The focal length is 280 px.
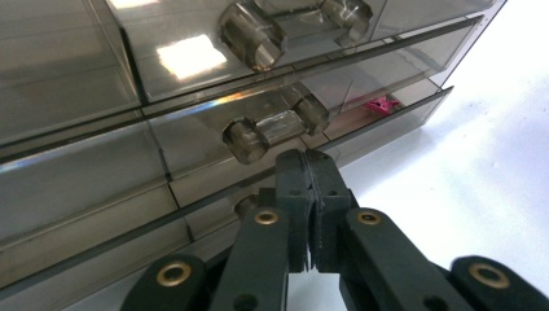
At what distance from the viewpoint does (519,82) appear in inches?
8.92

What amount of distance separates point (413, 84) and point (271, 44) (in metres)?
0.107

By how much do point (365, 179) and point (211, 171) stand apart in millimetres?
91

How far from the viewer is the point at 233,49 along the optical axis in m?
0.060

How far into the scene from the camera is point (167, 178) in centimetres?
7.9

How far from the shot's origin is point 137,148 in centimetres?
6.5

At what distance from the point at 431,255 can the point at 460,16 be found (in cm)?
10.3

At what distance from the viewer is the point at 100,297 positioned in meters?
0.087

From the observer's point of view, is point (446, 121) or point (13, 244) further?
point (446, 121)

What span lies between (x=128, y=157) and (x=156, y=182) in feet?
0.043

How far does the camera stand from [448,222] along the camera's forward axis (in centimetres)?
14.0

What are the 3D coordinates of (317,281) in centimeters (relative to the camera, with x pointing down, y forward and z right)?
(5.1, 11.4, 1.8)

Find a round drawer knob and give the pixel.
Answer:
[250,138]

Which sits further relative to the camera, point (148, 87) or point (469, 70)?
point (469, 70)

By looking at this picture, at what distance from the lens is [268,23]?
2.22 inches

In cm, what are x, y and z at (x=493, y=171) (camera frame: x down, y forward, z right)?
(0.9, 16.4, 12.9)

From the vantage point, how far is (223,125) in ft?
0.271

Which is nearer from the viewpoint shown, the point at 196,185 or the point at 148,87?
the point at 148,87
